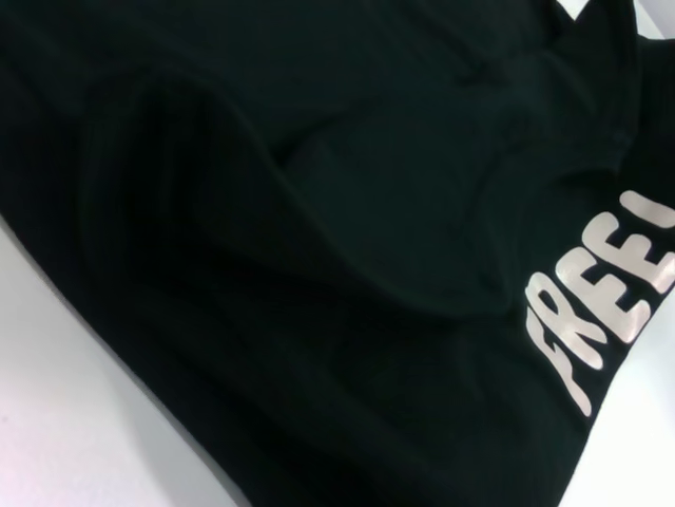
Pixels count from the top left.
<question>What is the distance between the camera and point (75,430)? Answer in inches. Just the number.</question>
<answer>6.1</answer>
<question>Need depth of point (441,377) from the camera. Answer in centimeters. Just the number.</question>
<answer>22.7</answer>
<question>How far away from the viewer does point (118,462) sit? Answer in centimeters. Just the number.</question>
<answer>15.9</answer>
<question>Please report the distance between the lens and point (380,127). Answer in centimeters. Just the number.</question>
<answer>27.7</answer>
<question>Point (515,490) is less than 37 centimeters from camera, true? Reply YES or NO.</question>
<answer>YES</answer>
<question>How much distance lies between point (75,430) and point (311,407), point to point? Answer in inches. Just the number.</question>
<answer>2.5</answer>
